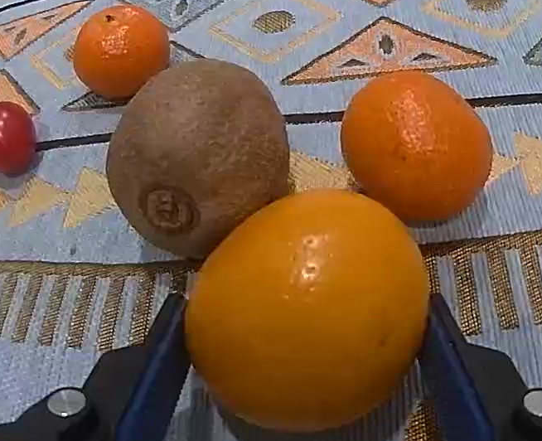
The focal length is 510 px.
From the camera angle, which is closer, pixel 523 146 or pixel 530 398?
pixel 530 398

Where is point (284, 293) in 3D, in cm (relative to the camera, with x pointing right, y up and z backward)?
(0.2, -1.4, -9.4)

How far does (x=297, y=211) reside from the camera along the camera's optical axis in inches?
4.14

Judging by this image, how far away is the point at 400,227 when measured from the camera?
107 mm

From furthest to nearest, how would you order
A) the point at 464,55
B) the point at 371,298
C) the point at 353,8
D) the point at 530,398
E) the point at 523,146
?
the point at 353,8 → the point at 464,55 → the point at 523,146 → the point at 371,298 → the point at 530,398

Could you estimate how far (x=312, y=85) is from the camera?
0.196 meters

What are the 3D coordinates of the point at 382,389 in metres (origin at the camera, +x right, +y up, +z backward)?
(0.022, -0.035, -0.100)

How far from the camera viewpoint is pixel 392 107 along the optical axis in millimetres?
131

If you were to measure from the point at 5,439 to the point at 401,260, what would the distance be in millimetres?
81

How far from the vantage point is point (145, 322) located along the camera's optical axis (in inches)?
5.82

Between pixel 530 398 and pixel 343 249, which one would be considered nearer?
pixel 530 398

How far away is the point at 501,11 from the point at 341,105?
0.312 ft

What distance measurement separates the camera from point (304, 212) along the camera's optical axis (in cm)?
10.4

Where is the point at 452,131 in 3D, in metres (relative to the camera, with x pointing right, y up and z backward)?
(0.048, 0.023, -0.127)

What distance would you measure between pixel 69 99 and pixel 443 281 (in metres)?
0.177

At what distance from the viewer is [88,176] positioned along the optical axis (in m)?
0.187

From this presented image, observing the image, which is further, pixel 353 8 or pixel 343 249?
pixel 353 8

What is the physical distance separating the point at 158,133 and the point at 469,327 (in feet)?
0.317

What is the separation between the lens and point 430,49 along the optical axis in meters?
0.197

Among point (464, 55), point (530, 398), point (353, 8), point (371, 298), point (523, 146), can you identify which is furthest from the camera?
point (353, 8)

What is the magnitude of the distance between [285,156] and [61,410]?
9.2 centimetres

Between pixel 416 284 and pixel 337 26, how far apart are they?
0.151m

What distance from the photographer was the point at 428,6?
21.3 centimetres
